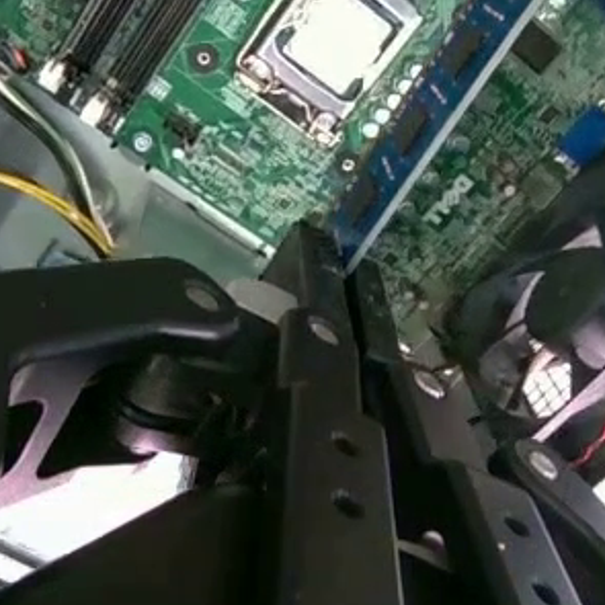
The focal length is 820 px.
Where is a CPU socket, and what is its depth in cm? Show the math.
Pixel: (341, 27)
Opposite edges: (283, 1), (383, 72)
Size in the image = √((383 - 283)² + (72 - 1)²) = 123 px
True size ≈ 4.8 cm
Depth = focal length · true size / size in the image = 820 · 4.8 / 123 = 32.0 cm
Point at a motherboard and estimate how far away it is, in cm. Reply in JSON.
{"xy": [382, 44], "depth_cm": 32.0}
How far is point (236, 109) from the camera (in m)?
0.34
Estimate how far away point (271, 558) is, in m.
0.08
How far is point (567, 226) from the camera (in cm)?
30.1
